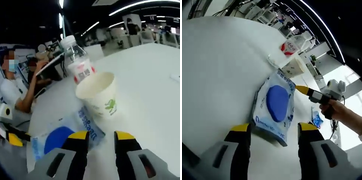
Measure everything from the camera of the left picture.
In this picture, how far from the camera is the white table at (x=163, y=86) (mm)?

146 mm

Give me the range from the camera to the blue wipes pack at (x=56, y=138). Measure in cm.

15.2 cm

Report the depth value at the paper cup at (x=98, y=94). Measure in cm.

11.0 cm

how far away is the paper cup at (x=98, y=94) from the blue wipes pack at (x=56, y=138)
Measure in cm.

14.8 cm

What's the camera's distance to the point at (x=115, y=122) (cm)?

14.3 cm

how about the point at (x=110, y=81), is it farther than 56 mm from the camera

yes

